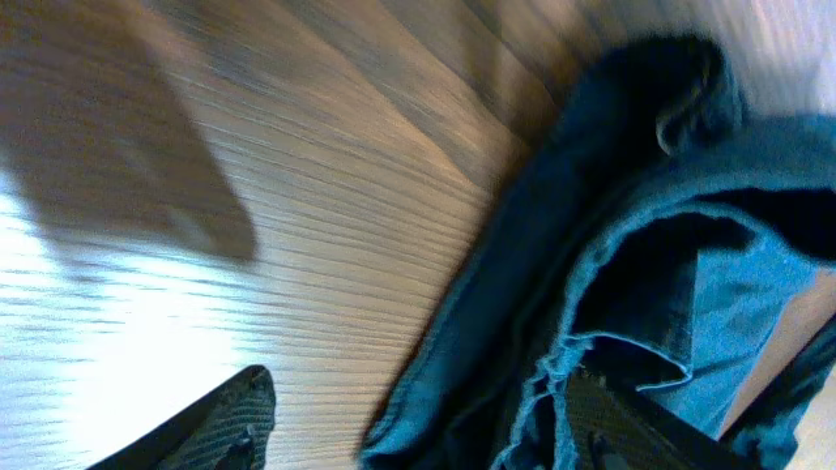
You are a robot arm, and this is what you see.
At what distance from the camera does the garment at column 651, row 247 appear? Tell me briefly.
Maybe 15.6 cm.
Measure the sideways offset of the garment at column 651, row 247 from the jaws. Tell me briefly.
About 8.6 cm to the right.
